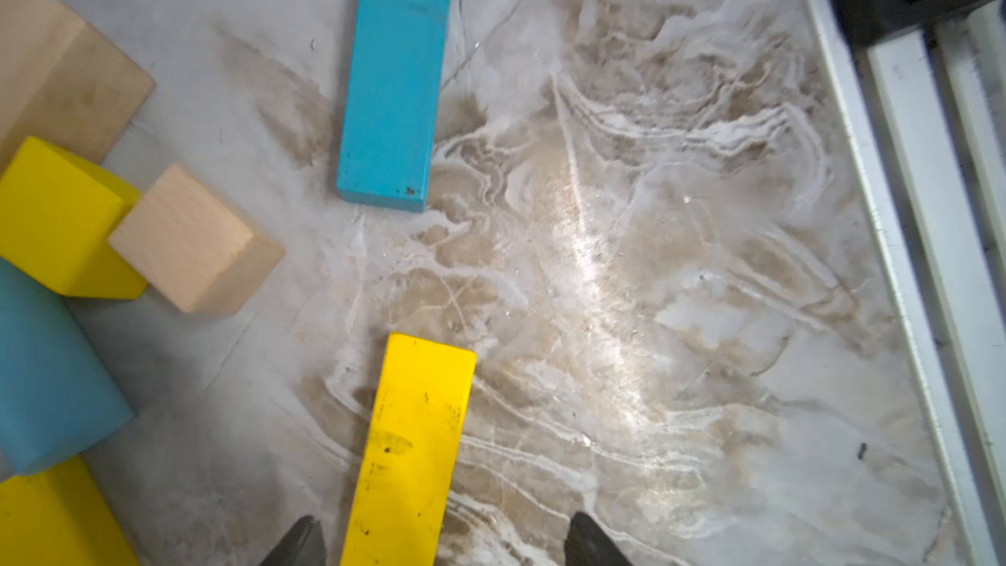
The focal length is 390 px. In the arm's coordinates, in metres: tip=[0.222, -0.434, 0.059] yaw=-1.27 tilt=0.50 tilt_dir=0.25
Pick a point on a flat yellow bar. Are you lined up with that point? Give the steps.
Flat yellow bar: at (415, 463)
Going straight down, the gripper lands at: (443, 485)
Gap right in the image ≈ -0.009 m
Gap up in the image ≈ 0.007 m
Image right, in the arm's axes = (cos(yaw), sin(yaw)) = (cos(-1.27), sin(-1.27)) = (0.296, -0.955)
Image up, in the arm's axes = (-sin(yaw), cos(yaw)) = (0.955, 0.296)
Move = gap right * image right + gap up * image up = -0.009 * (0.296, -0.955) + 0.007 * (0.955, 0.296) = (0.004, 0.011) m
Target = tip + move = (0.222, -0.434) + (0.004, 0.011) = (0.226, -0.423) m
Length of the move = sqrt(0.004^2 + 0.011^2) = 0.012 m
Lined up (within 0.02 m)? 0.012 < 0.02, so yes
